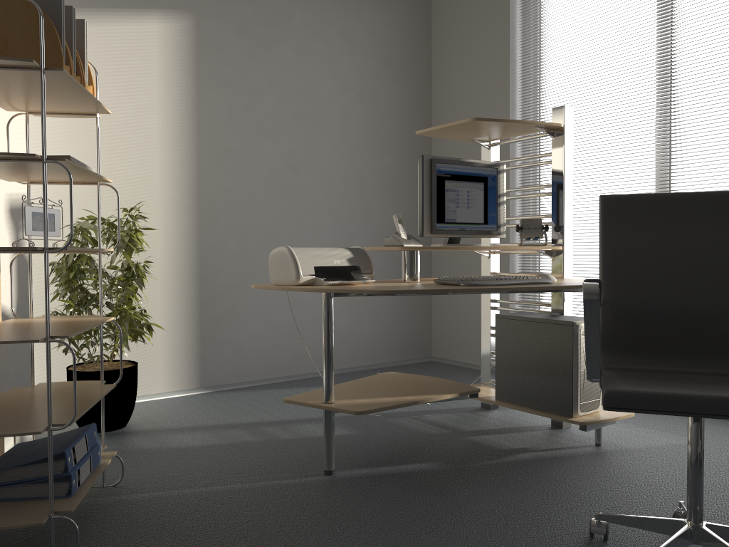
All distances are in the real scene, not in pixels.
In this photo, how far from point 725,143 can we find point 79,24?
3103mm

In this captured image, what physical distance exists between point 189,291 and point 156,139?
927mm

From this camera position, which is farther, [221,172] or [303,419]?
[221,172]

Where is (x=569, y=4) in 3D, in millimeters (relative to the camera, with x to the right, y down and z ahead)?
(1330, -1740, 4087)

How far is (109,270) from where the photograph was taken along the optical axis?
3.60 metres

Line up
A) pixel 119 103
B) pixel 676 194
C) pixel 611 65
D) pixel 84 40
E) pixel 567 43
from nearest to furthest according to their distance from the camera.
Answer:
pixel 676 194
pixel 84 40
pixel 119 103
pixel 611 65
pixel 567 43

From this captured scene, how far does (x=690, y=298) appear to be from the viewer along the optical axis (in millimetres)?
1870

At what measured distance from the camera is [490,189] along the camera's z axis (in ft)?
10.1

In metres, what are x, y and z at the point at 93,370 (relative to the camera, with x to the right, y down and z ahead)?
(-1.32, 0.47, 3.08)

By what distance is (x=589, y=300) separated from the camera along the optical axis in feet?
5.36

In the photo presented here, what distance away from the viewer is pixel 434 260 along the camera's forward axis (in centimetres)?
504

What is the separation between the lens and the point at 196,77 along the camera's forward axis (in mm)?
3880

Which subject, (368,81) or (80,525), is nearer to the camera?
(80,525)

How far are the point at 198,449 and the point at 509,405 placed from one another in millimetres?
1444

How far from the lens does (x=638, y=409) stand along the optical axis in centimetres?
148

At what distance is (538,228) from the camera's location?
10.1 ft

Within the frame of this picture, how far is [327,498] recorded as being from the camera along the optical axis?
87.2 inches

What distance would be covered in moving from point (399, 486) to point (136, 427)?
1.50 meters

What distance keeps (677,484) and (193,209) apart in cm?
295

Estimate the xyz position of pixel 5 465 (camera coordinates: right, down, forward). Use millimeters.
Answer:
(-1080, 577, 1898)

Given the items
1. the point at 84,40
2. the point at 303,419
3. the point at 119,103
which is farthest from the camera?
the point at 119,103

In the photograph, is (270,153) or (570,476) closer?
(570,476)

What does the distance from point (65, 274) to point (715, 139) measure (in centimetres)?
343
